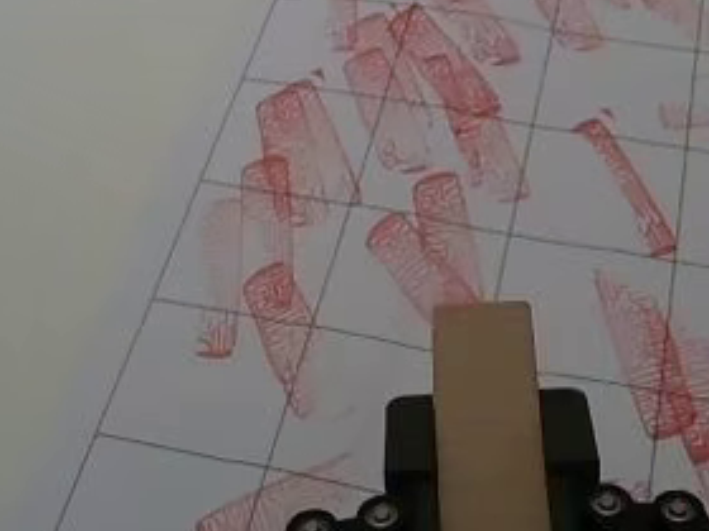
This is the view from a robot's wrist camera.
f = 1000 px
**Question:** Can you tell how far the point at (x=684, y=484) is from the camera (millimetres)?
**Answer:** ~205 millimetres

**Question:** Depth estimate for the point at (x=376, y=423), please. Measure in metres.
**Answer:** ~0.221 metres

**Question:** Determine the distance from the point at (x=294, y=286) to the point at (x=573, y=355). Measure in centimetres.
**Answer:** ~6.7 centimetres

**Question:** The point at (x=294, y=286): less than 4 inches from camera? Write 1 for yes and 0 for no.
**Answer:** 0

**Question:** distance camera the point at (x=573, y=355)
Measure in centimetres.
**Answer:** ~22.2 centimetres

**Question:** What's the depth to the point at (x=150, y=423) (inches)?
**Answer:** ~9.0 inches

